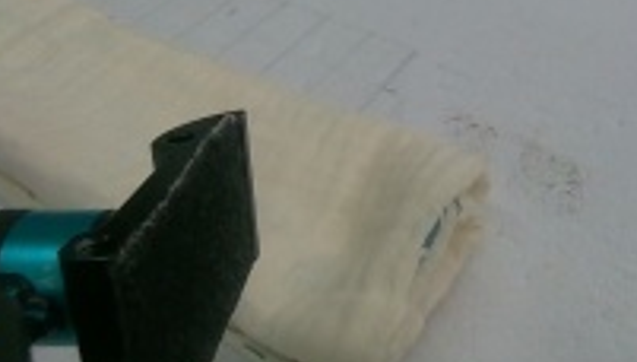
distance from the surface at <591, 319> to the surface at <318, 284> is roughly 70 mm
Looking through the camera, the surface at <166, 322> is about 83 mm away.
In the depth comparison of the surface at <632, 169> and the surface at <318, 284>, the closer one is the surface at <318, 284>.
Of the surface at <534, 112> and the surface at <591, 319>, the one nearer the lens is the surface at <591, 319>.
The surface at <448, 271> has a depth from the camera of 178 mm.
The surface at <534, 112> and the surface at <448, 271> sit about 75 mm from each other.
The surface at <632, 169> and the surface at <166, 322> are 167 mm apart.
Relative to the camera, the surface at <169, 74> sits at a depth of 217 mm.
